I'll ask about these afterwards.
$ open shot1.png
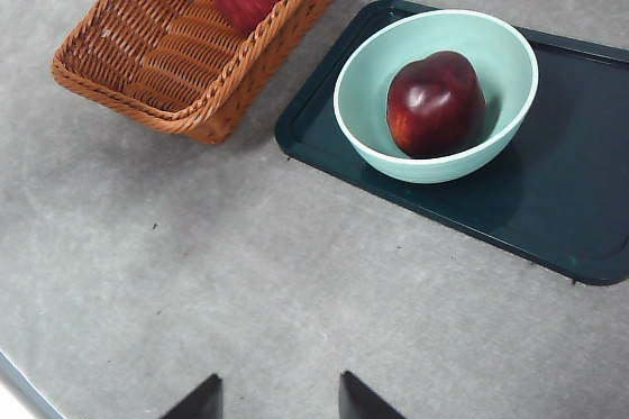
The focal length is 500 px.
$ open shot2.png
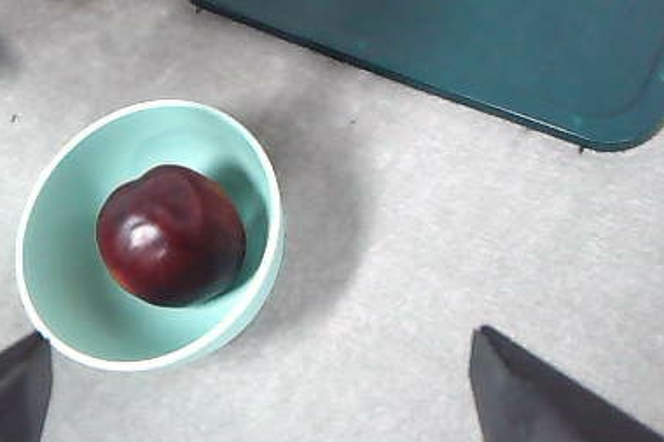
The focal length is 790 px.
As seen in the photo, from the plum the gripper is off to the right.
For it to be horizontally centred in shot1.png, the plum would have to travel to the left.
